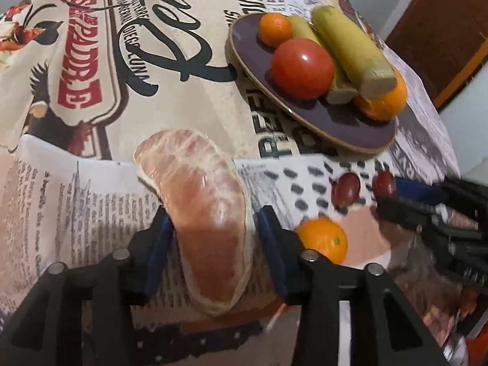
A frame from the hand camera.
The direction the orange at column 320, row 235 must move sideways to be horizontally centred in the image is left.
direction to move the orange at column 320, row 235 to reach the peeled pomelo segment at column 198, row 184, left or right: left
The photo shows the peeled pomelo segment at column 198, row 184, relative to the red fruit at column 301, row 69, on the left.
In image terms, the vertical direction the red fruit at column 301, row 69 must move to reach the peeled pomelo segment at column 198, row 184 is down.
Along the image's vertical axis, the orange at column 320, row 235 is displaced from the red fruit at column 301, row 69 in this direction: down.
